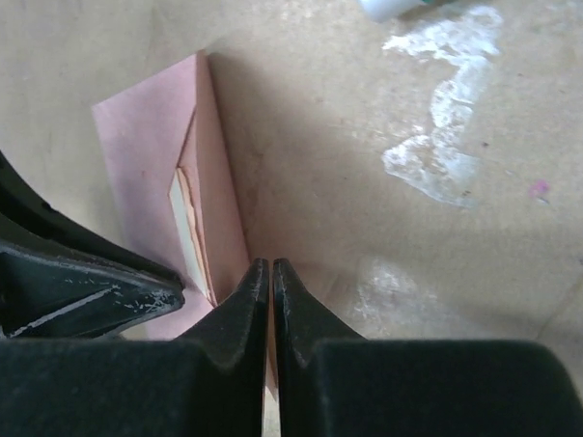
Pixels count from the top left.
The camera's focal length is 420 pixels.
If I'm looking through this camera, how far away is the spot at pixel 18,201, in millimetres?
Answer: About 195 millimetres.
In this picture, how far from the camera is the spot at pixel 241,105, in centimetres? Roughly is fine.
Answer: It's about 18 centimetres away.
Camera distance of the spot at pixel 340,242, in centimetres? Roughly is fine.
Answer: Close to 16 centimetres.
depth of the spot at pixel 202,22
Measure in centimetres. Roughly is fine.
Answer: Roughly 18 centimetres.
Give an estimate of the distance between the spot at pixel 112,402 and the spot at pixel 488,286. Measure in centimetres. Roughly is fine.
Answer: Just about 13 centimetres.
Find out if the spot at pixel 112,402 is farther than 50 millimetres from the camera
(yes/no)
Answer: No.
